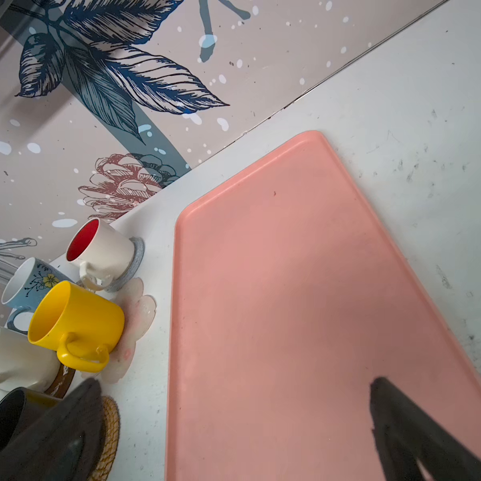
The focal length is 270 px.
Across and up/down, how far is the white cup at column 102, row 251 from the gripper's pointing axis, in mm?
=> Go 217 millimeters to the left and 134 millimeters down.
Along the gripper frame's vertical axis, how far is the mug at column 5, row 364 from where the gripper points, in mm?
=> The up/down move of the end effector in its own frame that lines it up with the mug at column 5, row 364 is 226 millimeters down.
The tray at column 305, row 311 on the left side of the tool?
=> no
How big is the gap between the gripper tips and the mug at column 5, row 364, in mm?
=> My estimate: 434 millimeters.
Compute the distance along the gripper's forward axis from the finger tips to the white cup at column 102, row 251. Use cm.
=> It's 32.9 centimeters.
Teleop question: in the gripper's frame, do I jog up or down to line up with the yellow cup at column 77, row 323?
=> Shift down.
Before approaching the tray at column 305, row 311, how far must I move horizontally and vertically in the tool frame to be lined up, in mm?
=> To center the tray at column 305, row 311 on the tool axis, the gripper moves 72 millimeters to the right and 97 millimeters down.
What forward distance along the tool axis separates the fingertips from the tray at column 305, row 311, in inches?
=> 5.8 inches ahead.
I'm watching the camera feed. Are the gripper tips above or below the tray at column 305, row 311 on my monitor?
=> The gripper tips appear below the tray at column 305, row 311 in the picture.
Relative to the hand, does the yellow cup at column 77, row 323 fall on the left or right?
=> Left!
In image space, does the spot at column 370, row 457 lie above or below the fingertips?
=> In the photo, the spot at column 370, row 457 is below the fingertips.
